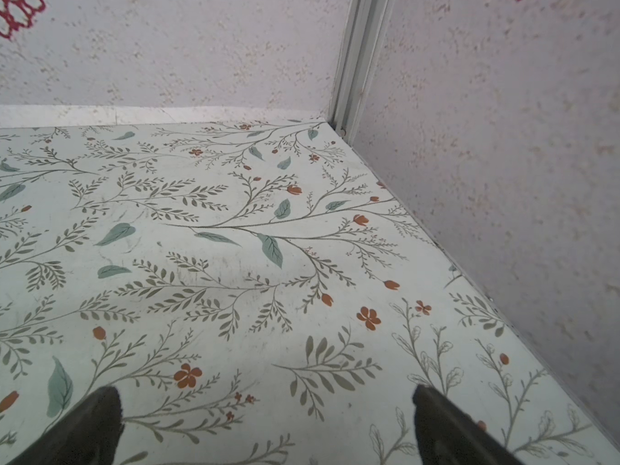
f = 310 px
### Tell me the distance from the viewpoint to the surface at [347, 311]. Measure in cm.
around 23.0 centimeters

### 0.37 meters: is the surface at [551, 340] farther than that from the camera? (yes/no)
no

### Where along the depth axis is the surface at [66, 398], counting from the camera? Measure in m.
around 0.149 meters

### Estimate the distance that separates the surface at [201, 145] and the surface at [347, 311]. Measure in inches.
around 10.1 inches

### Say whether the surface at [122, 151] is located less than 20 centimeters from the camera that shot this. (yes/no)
no

